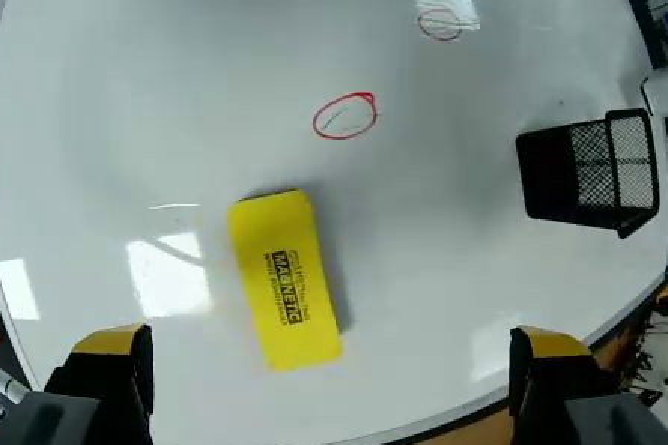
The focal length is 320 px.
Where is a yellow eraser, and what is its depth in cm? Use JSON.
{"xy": [271, 226], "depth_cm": 17.5}
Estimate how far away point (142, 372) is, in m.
0.07
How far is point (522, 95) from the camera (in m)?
0.23
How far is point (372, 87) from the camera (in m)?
0.21
